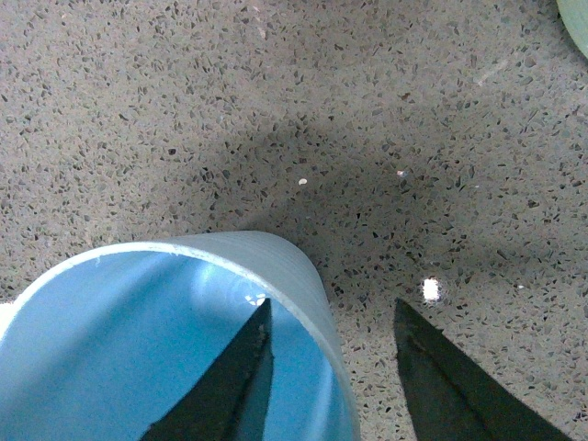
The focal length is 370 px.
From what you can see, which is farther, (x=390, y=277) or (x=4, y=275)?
(x=4, y=275)

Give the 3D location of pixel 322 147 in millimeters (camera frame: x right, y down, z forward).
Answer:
(11, -29, 139)

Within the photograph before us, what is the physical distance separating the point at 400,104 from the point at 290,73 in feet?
0.138

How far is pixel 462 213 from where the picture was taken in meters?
0.136

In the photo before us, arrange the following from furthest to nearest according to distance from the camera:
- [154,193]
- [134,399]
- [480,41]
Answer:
1. [154,193]
2. [480,41]
3. [134,399]

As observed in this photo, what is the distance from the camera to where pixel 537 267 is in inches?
5.32

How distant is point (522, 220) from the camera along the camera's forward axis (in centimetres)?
13.4

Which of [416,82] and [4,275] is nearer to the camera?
[416,82]

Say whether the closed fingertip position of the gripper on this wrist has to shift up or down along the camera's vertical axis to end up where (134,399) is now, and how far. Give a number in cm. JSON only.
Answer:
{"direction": "down", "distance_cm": 2.9}

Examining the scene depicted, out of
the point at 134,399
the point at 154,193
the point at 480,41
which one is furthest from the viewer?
the point at 154,193

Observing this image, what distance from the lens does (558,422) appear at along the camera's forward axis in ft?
0.465

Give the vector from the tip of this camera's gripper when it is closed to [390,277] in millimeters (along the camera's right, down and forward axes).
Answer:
(29, -2, 42)

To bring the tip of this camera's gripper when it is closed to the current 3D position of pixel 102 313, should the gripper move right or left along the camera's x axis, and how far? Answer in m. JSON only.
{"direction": "left", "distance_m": 0.060}

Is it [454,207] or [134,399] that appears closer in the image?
[134,399]

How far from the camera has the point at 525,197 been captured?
13.3 cm

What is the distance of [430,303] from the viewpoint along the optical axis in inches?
5.57

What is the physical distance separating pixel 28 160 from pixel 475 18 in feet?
0.603

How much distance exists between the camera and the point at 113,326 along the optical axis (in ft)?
0.346

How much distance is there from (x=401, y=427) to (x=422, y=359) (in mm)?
89

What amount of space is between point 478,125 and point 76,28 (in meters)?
0.159

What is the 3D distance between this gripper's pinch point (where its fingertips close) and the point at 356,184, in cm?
5.6

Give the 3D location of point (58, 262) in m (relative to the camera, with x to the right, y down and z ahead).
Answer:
(-0.103, 0.016, 0.158)

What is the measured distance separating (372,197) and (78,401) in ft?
0.364

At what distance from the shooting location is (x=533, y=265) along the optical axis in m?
0.135

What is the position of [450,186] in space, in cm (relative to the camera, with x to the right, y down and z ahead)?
(5.8, -1.4, 13.5)

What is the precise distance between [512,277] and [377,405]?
0.073 m

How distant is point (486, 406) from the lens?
2.45 inches
